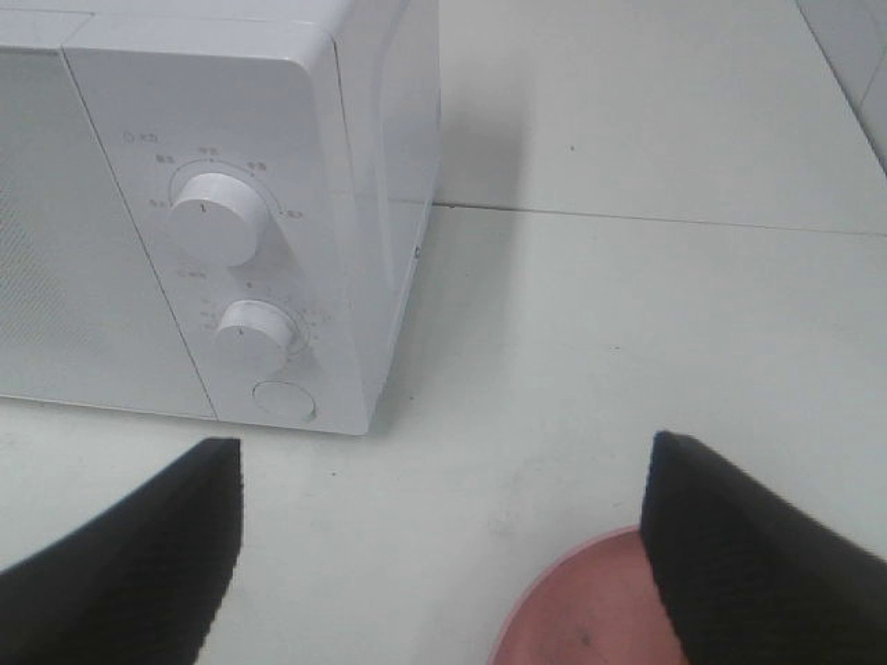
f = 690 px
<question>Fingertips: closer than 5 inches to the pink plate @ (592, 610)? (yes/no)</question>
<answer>no</answer>
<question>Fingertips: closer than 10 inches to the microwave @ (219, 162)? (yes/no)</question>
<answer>yes</answer>
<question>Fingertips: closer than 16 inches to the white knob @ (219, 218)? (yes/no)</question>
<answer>yes</answer>
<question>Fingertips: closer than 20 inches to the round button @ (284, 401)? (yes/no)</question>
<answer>yes</answer>
